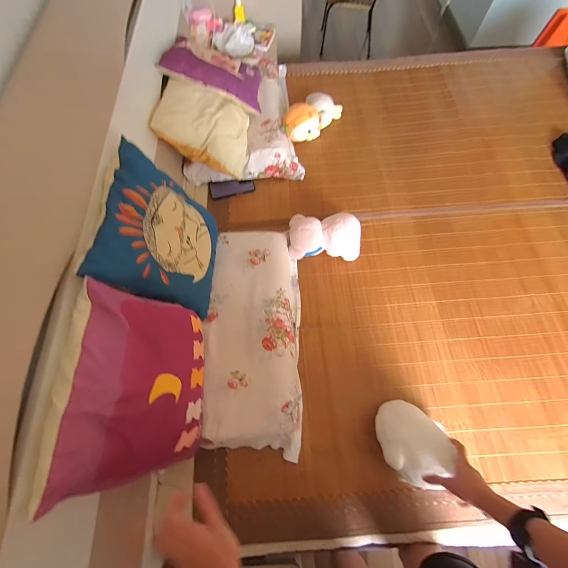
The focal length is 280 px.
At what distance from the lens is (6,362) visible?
0.400 meters

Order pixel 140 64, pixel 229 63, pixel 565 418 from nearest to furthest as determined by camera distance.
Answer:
1. pixel 565 418
2. pixel 140 64
3. pixel 229 63

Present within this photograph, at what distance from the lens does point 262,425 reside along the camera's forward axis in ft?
2.247

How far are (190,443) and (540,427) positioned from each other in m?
0.865

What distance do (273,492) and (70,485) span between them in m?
0.475

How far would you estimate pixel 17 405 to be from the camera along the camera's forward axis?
0.406 metres

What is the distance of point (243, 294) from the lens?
2.667 feet

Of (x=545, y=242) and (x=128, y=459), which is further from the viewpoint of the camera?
(x=545, y=242)

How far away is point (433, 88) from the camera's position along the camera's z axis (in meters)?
1.275

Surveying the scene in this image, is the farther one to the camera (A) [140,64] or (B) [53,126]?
(A) [140,64]

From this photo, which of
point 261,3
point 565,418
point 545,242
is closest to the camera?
point 565,418

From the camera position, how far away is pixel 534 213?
0.927 metres

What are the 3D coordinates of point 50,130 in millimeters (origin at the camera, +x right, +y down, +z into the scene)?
(-382, -251, 457)

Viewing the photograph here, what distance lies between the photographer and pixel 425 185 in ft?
3.394

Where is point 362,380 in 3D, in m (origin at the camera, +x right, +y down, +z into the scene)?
(0.220, 0.270, 0.784)

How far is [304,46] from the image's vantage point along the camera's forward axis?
2247 mm

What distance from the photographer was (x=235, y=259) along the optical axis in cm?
85.1

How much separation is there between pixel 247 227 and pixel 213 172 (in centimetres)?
24.0

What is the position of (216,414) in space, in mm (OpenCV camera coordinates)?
(-167, 324, 696)

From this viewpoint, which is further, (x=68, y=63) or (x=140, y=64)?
(x=140, y=64)

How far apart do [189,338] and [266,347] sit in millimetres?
210

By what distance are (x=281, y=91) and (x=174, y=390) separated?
1.270m

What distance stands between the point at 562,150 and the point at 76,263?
1.579m
